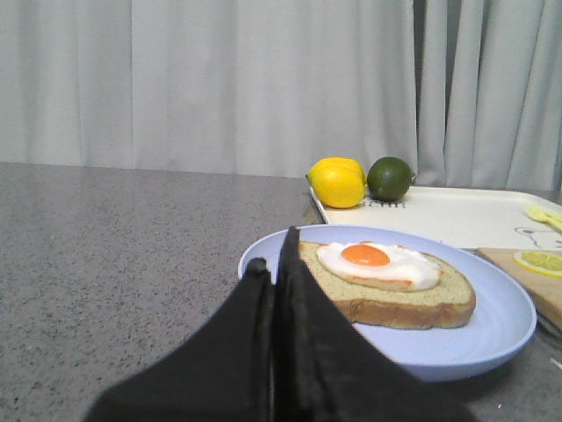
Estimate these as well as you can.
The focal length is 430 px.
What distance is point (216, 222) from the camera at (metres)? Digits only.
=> 0.540
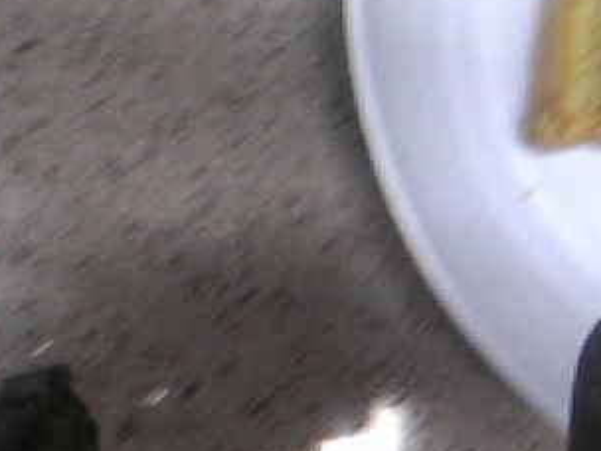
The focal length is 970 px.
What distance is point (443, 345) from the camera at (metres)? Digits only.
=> 0.226
